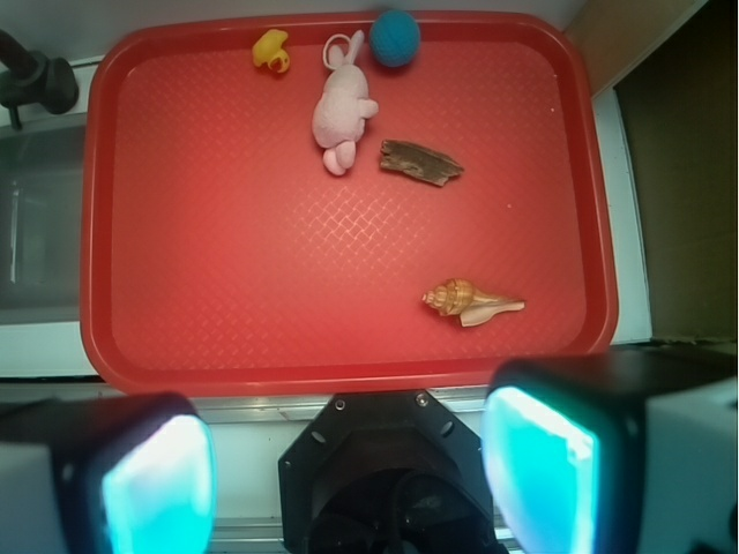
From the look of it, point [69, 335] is 28.6 cm from the camera.
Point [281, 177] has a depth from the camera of 29.6 cm.
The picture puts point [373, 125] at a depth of 30.1 cm.
